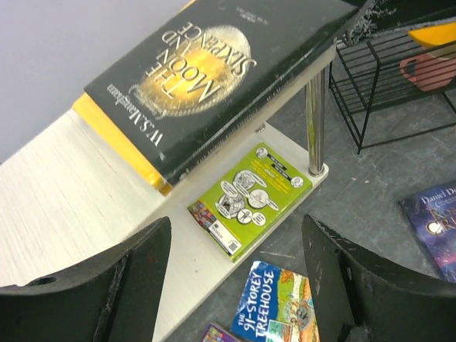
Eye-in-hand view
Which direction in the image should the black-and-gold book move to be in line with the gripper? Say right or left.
right
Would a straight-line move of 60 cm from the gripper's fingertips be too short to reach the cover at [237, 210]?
nope
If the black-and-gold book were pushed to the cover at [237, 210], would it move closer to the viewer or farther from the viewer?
farther
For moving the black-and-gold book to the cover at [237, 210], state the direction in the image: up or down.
down
